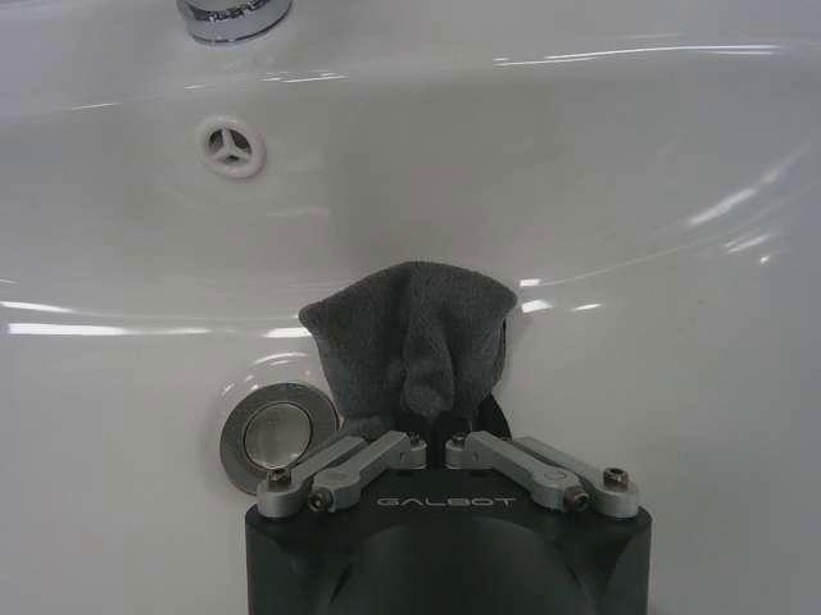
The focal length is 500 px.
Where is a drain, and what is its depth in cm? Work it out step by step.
Pixel: (232, 147)
Endpoints: (198, 147), (264, 147)
Span in the image = 264 − 198 = 66 px
Real span ≈ 3.0 cm
Depth = focal length × real span / span in the image = 500 × 3.0 / 66 = 22.7 cm
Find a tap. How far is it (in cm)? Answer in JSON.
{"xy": [212, 19], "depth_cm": 21.2}
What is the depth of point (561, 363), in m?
0.225
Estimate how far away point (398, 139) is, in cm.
20.7
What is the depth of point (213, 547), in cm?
22.2
